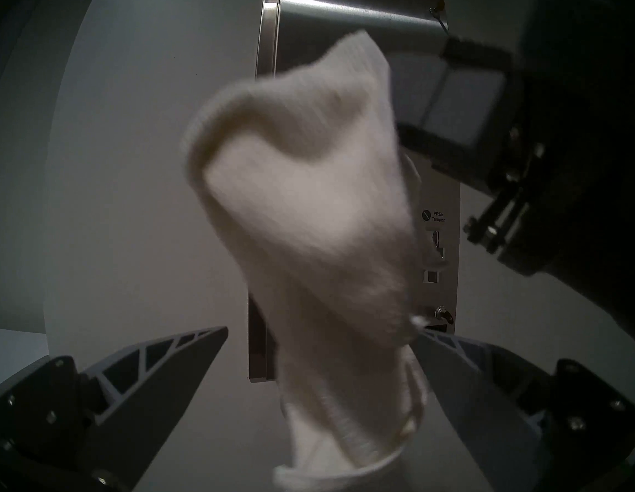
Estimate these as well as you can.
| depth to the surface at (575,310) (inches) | 23.0 |
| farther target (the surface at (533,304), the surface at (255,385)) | surface at (533,304) |
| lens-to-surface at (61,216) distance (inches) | 11.6 |
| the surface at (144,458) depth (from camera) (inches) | 2.3 |
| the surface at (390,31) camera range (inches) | 14.8 |
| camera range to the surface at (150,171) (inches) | 12.9 |
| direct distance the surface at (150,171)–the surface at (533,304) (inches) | 29.9 |
